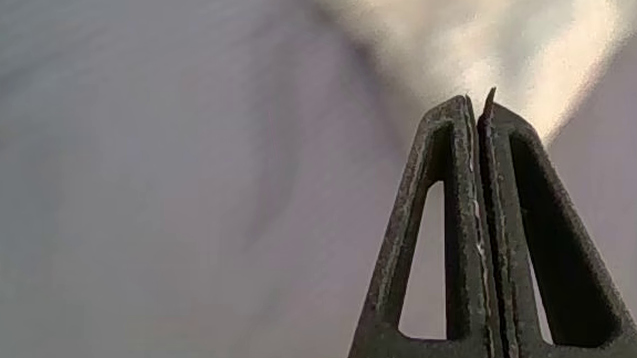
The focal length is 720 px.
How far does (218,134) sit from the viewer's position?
410 millimetres

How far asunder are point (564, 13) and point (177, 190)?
27.3cm

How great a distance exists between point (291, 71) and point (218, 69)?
4.3 cm

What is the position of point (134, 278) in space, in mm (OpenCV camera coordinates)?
(-94, 51, 390)

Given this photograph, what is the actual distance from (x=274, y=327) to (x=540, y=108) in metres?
0.217

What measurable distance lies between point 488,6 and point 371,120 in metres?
0.102

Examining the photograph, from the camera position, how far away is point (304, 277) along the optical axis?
432mm

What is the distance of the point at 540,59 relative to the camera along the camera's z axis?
1.491 feet

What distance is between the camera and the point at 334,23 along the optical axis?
0.438 meters

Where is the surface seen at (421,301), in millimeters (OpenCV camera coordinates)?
(67, 78, 463)

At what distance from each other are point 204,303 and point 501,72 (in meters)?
0.225

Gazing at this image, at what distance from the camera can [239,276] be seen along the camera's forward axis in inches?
16.36

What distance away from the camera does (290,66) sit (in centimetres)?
42.7

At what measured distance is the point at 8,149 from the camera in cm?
37.2

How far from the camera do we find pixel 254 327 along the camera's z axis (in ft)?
1.379

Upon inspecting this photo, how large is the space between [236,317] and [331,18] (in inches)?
7.25

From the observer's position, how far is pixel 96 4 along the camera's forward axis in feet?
1.268

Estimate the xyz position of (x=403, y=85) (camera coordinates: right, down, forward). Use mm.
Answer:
(52, -58, 437)
